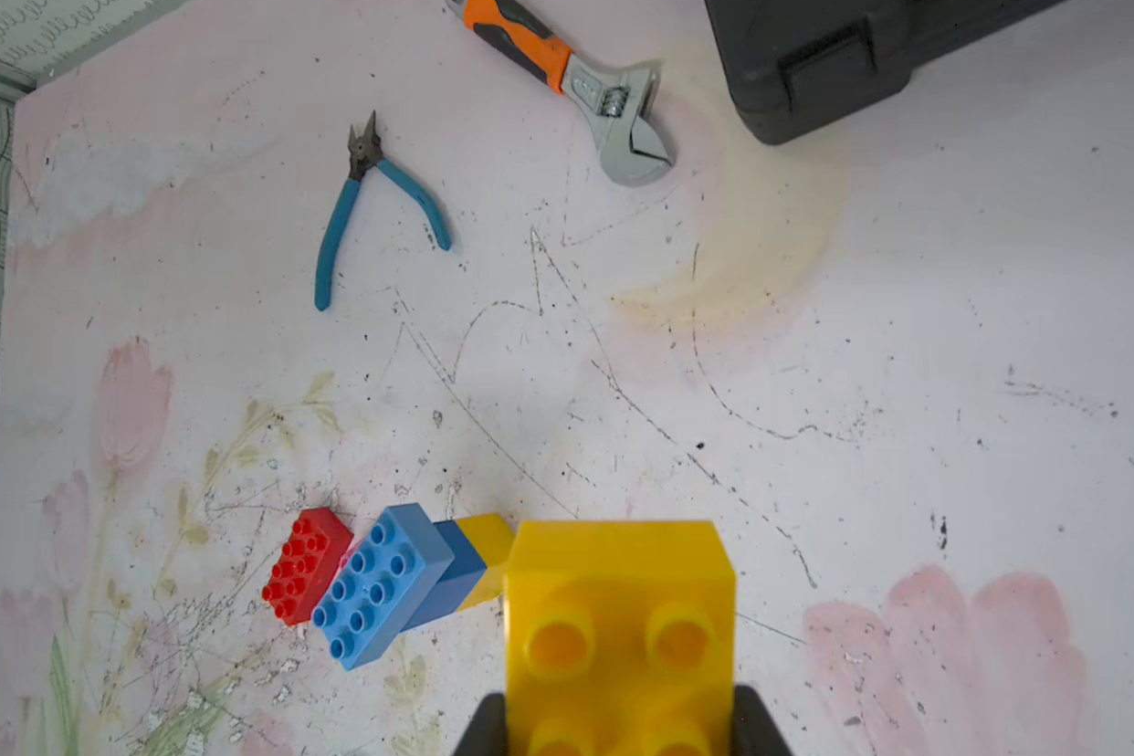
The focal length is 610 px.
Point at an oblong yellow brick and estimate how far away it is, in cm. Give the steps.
Position in the image: (618, 599)
Endpoints: (507, 728), (729, 728)
Size in pixels = 729 − 507 = 222 px
Actual size ≈ 3.1 cm
Distance from the camera = focal length × actual size / size in pixels = 610 × 3.1 / 222 = 8.5 cm
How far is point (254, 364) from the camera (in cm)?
45.9
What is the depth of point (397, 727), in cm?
37.2
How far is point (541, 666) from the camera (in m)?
0.08
